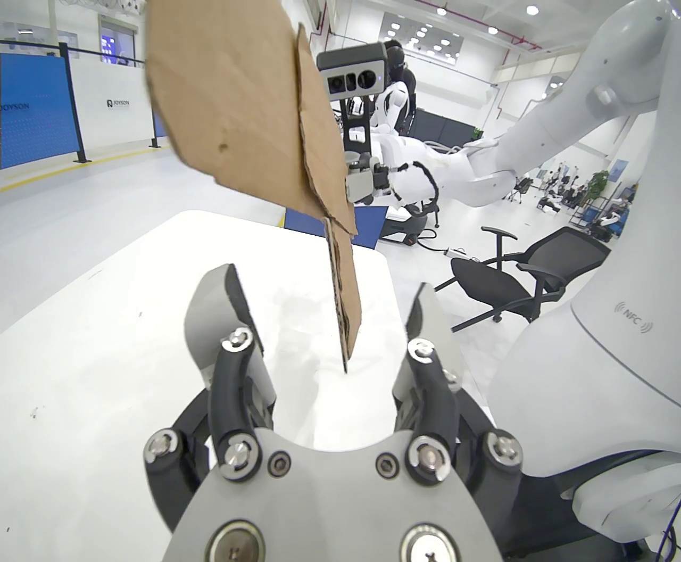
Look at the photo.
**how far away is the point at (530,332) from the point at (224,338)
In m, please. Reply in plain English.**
Straight-line distance, the point at (224,338) to the point at (530,332): 0.41 m.

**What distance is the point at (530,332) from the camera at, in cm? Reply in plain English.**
In camera coordinates, the point at (530,332) has a depth of 34 cm.

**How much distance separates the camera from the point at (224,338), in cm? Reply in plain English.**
From the lens, the point at (224,338) is about 9 cm away.

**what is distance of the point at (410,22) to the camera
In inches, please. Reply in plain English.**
The point at (410,22) sits 203 in from the camera.

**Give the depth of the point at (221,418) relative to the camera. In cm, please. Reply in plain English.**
The point at (221,418) appears at a camera distance of 7 cm.

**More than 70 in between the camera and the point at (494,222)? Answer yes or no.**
Yes

